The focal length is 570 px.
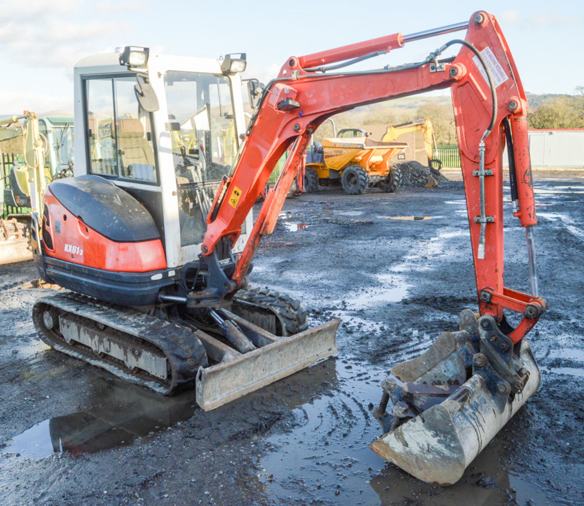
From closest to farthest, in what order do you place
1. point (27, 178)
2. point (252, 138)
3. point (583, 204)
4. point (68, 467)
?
1. point (68, 467)
2. point (252, 138)
3. point (27, 178)
4. point (583, 204)

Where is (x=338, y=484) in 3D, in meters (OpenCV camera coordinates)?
(0.29, 1.44, 3.51)

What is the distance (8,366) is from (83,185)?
1.96m

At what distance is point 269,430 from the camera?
4191mm

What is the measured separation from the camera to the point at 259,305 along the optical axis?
18.6ft

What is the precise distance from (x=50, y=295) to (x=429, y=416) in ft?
16.7

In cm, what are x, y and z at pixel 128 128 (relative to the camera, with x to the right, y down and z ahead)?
(-145, -110, 501)

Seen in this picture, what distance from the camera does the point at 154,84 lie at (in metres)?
4.65

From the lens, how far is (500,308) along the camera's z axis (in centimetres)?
371

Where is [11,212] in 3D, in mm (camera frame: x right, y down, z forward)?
(-7338, -1050, 14797)

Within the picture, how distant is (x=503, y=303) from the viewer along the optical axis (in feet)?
12.0

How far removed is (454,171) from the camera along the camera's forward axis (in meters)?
33.7

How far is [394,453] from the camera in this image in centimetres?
360

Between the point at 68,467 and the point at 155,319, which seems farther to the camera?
the point at 155,319

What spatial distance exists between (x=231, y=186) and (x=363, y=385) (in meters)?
2.05

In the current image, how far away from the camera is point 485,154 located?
11.9 feet

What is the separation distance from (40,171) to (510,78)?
831 cm

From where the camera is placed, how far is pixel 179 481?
11.7ft

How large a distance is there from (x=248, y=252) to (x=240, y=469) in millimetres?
1854

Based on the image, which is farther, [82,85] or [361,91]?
[82,85]

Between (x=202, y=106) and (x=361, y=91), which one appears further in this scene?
(x=202, y=106)

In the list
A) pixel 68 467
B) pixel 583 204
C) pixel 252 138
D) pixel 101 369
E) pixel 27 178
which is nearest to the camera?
pixel 68 467

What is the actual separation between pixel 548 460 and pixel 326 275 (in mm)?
5415
